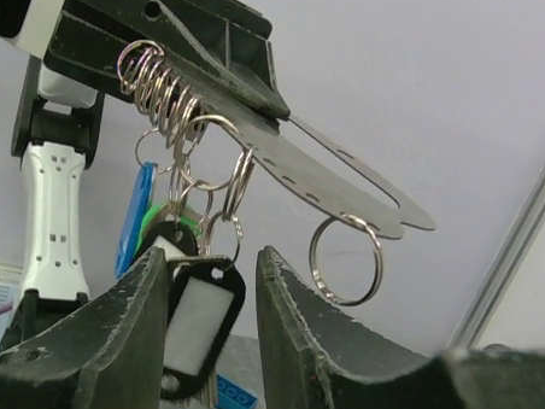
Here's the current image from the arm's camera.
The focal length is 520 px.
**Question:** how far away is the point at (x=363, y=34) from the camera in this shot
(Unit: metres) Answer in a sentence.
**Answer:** The estimated depth of the point at (x=363, y=34) from the camera is 0.768 m.

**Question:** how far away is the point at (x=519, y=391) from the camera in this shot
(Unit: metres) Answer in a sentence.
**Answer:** The estimated depth of the point at (x=519, y=391) from the camera is 0.035 m.

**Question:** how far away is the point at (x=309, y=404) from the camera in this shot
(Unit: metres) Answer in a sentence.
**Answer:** The estimated depth of the point at (x=309, y=404) from the camera is 0.068 m.

